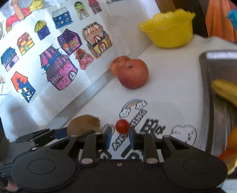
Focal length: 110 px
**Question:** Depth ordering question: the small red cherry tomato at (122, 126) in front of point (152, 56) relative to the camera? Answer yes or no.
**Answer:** Yes.

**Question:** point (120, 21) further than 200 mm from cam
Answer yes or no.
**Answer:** Yes.

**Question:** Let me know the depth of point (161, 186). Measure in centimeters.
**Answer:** 3.6 cm.

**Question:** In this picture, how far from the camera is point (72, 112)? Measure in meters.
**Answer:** 0.287 m.

